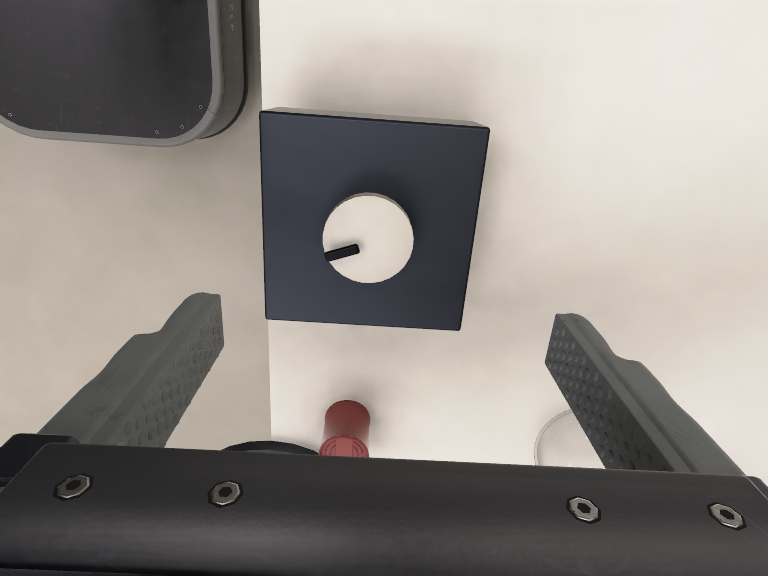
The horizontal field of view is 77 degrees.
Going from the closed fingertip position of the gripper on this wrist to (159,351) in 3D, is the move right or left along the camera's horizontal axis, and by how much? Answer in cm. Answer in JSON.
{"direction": "left", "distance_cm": 5.8}

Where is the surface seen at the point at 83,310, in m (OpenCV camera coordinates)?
(-0.837, 0.063, 1.335)

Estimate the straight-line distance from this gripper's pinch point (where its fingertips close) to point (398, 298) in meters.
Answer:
0.146

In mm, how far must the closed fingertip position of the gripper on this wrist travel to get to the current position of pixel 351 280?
144

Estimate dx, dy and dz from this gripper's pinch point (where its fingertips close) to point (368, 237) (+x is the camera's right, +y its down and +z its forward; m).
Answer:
(-0.010, -0.042, 0.105)

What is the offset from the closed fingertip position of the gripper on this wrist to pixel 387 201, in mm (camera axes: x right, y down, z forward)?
(1, -62, 102)

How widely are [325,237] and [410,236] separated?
4.8cm

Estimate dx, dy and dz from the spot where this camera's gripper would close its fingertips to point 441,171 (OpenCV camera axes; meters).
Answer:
(0.032, -0.082, 0.115)

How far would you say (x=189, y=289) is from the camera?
1.311 m

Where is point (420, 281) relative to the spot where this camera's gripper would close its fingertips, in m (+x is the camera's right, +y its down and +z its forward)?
(0.022, -0.018, 0.141)

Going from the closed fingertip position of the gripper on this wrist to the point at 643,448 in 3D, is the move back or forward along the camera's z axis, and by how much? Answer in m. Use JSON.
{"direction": "back", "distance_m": 0.057}

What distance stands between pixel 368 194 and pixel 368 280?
5.0cm

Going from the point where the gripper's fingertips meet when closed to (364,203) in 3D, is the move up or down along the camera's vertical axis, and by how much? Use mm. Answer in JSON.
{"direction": "up", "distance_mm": 61}

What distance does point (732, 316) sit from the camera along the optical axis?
1.309 ft

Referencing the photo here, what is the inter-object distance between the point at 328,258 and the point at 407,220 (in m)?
0.049

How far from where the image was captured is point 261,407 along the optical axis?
57.69 inches

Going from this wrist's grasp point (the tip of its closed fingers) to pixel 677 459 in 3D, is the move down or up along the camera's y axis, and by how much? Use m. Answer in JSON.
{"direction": "down", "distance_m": 0.021}

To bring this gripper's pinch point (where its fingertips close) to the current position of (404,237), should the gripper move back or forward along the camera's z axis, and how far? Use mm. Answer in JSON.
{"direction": "forward", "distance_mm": 108}

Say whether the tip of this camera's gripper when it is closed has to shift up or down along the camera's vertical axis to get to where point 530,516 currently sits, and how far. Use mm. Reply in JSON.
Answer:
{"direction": "down", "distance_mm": 18}

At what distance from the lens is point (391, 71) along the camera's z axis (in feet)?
1.068
